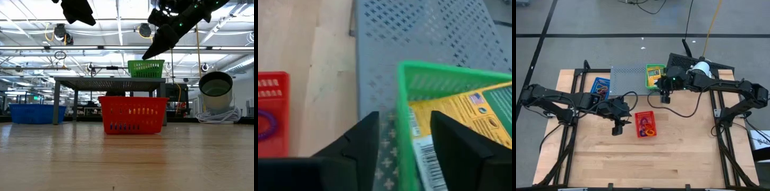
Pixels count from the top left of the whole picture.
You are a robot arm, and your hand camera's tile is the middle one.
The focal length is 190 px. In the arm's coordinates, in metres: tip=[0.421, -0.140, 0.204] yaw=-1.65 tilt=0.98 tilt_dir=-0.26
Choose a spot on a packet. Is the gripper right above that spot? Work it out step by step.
Packet: pixel (491, 125)
Where the gripper would land: (356, 175)
Error right in the picture ~ 0.069 m
Error up in the picture ~ 0.005 m
Picture right, in the arm's axes = (cos(yaw), sin(yaw)) = (cos(-1.65), sin(-1.65)) = (-0.079, -0.997)
Picture up, in the arm's axes = (-sin(yaw), cos(yaw)) = (0.997, -0.079)
Move = error right * picture right + error up * picture up = 0.069 * (-0.079, -0.997) + 0.005 * (0.997, -0.079) = (0.000, -0.069) m
New position = tip + move = (0.421, -0.140) + (0.000, -0.069) = (0.421, -0.209) m
Distance to move = sqrt(0.000**2 + (-0.069)**2) = 0.069 m
Lined up (within 0.02 m)? 0.069 >= 0.02, so no
